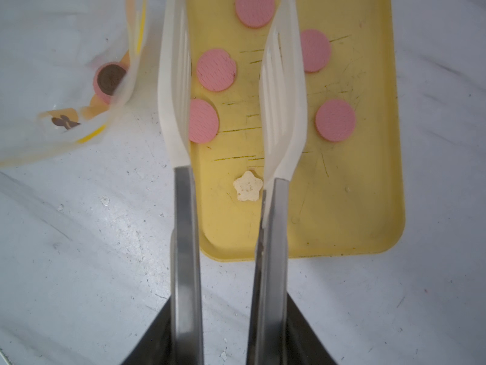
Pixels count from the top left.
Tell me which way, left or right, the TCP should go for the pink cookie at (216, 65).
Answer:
Left
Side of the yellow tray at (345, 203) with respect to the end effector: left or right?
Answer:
Right
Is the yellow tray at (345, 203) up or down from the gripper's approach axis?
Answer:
Down
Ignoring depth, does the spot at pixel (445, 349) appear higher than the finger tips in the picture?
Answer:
No
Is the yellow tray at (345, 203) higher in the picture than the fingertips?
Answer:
Yes
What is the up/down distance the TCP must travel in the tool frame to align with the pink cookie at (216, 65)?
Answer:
Up 3.7 inches
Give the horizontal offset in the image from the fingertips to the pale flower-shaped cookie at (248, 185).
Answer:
Right 0.7 inches
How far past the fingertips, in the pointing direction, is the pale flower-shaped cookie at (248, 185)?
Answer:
5.1 inches
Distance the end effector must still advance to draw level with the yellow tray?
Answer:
5.0 inches
